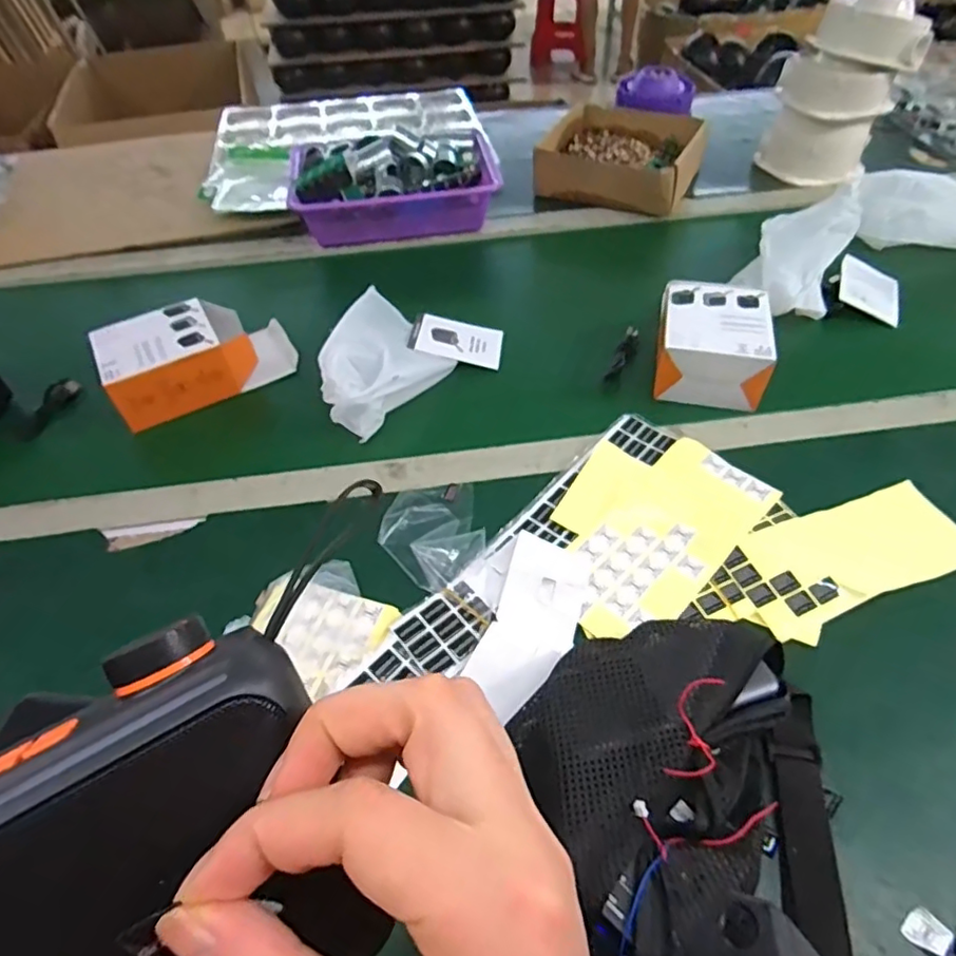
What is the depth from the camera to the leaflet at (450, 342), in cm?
67.6
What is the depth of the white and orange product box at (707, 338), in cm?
60.6
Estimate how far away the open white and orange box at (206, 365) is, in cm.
64.4
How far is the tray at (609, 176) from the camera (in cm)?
90.8
